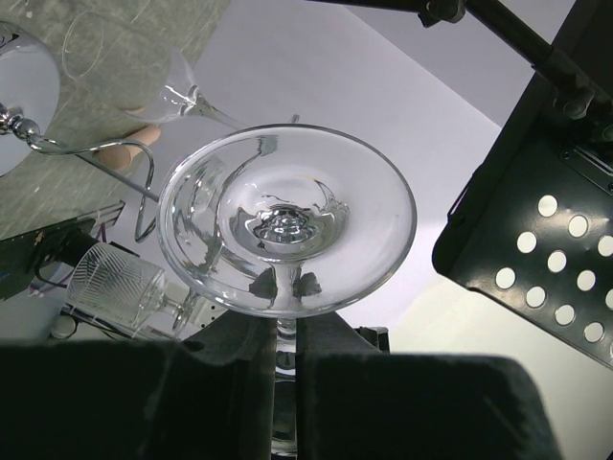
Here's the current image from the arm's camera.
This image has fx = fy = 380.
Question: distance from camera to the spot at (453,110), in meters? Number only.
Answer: 1.030

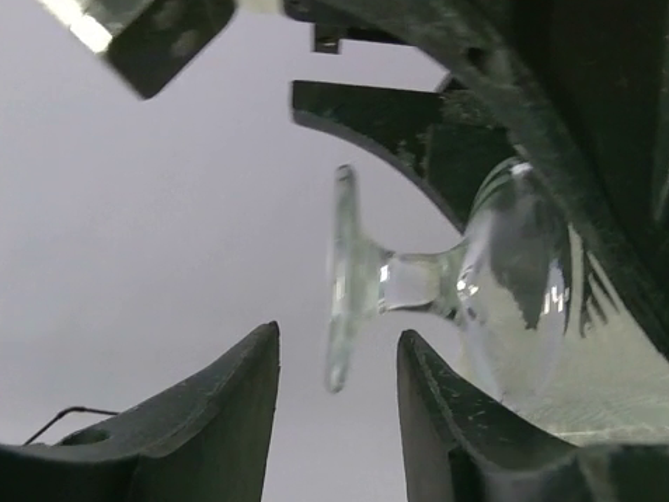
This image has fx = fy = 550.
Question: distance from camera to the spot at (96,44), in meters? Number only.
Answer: 0.136

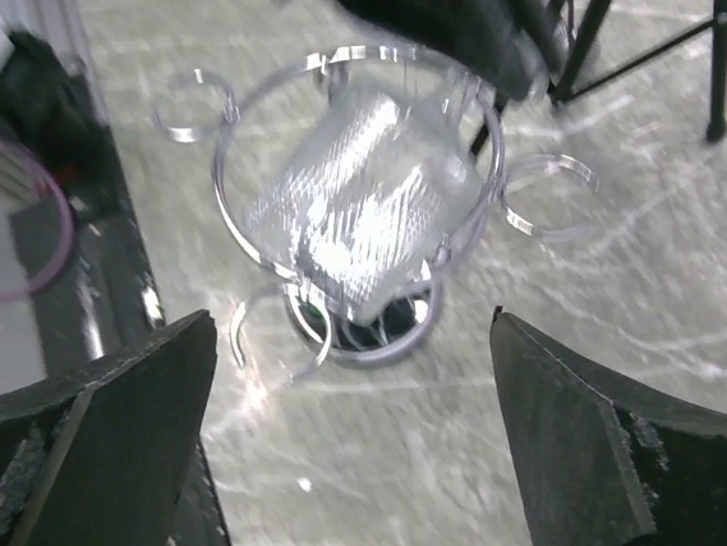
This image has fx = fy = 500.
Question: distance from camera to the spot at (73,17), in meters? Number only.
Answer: 0.636

